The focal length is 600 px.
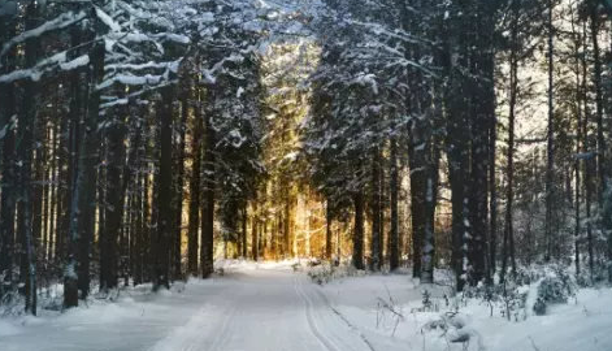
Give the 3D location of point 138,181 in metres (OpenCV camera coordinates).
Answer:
(-7.49, 0.26, 26.77)

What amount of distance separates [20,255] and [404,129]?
1384 cm

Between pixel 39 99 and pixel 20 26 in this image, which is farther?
pixel 39 99

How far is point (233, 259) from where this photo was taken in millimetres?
44986

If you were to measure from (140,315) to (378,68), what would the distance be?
10621 millimetres

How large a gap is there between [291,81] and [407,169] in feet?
23.8

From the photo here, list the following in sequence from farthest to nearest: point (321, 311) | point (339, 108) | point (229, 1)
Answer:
point (339, 108)
point (321, 311)
point (229, 1)

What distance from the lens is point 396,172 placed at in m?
26.3

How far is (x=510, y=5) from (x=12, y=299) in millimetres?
12262

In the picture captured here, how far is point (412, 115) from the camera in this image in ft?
58.6

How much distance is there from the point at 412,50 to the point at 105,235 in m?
10.8

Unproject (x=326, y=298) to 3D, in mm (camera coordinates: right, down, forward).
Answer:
(632, 3750, 18517)

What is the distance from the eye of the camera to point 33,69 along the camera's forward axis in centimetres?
736

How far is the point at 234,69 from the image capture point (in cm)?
2295

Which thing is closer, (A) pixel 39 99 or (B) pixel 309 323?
(B) pixel 309 323

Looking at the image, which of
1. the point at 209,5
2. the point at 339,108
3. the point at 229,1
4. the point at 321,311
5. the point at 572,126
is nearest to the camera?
the point at 229,1

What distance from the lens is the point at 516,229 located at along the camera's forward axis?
60149 mm

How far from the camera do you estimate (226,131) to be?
25531 millimetres

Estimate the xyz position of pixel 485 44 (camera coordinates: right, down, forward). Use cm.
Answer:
(449, -328, 1507)

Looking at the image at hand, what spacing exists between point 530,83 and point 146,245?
706 inches

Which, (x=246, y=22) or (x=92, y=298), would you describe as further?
(x=92, y=298)

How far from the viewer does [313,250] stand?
66657mm

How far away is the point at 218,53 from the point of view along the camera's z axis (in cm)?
1873
